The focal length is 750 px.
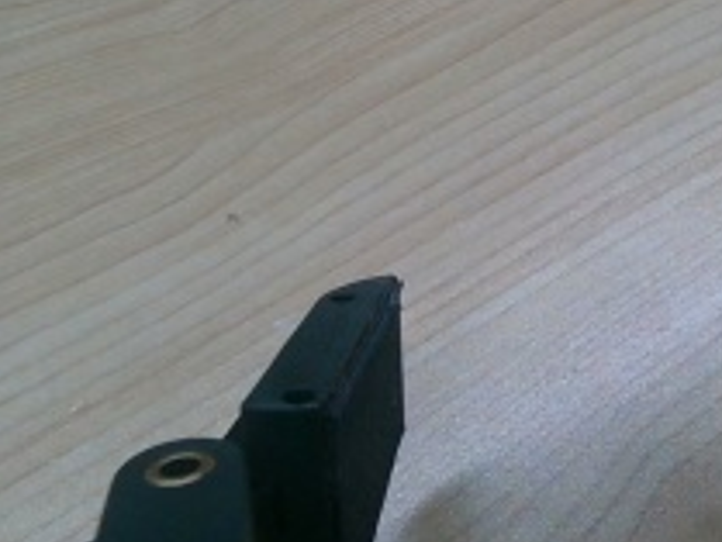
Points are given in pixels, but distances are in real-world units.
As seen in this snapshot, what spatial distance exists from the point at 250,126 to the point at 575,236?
0.267ft

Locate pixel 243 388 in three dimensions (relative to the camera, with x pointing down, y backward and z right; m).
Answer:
(0.021, -0.137, -0.020)

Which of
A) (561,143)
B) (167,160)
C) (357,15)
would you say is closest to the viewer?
(561,143)

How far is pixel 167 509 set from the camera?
0.065 meters

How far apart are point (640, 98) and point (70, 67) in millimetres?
143

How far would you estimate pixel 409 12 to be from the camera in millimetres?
200

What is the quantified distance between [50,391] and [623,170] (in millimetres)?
117

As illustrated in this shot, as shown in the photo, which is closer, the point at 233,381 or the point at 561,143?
the point at 233,381

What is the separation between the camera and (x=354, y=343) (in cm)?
8.3

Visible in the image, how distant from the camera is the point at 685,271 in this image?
0.132m

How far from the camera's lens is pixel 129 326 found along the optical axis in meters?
0.151

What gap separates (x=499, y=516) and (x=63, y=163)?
12.8 centimetres

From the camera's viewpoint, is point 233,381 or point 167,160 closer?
point 233,381

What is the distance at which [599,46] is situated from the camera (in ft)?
0.583

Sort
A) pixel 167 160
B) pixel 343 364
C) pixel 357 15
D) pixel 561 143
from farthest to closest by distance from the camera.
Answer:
pixel 357 15, pixel 167 160, pixel 561 143, pixel 343 364

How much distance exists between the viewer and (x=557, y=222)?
5.75 inches

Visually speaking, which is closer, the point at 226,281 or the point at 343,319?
the point at 343,319

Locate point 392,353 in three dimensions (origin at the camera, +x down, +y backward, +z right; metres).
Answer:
(0.010, -0.094, 0.004)

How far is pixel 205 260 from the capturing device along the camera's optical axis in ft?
0.517

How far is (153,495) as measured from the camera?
0.219 ft

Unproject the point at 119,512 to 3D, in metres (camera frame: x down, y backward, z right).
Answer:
(0.020, -0.065, -0.019)

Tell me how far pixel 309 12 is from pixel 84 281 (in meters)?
0.094

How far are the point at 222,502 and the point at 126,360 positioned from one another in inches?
3.42
